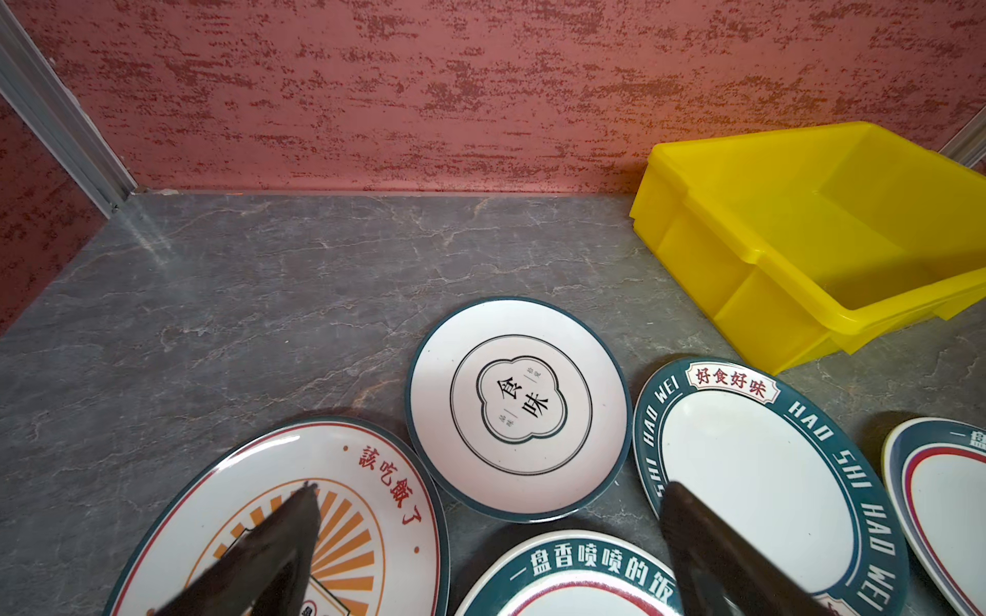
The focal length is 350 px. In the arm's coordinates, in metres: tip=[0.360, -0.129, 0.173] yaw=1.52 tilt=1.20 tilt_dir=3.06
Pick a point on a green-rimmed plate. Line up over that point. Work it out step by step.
Green-rimmed plate: at (731, 435)
Spot straight below the gripper: (466, 583)
Error right in the picture ≈ 0.212 m
Error up in the picture ≈ 0.088 m
Picture right, in the arm's axes = (cos(yaw), sin(yaw)) = (cos(1.52), sin(1.52)) = (0.051, 0.999)
Picture up, in the arm's axes = (-sin(yaw), cos(yaw)) = (-0.999, 0.051)
Move = error right × picture right + error up × picture up = 0.212 × (0.051, 0.999) + 0.088 × (-0.999, 0.051) = (-0.077, 0.216) m
New position = tip + move = (0.360, -0.129) + (-0.077, 0.216) = (0.283, 0.087) m
Distance to move = √((-0.077)² + 0.216²) = 0.229 m
Already lined up (within 0.02 m)? 0.229 ≥ 0.02, so no
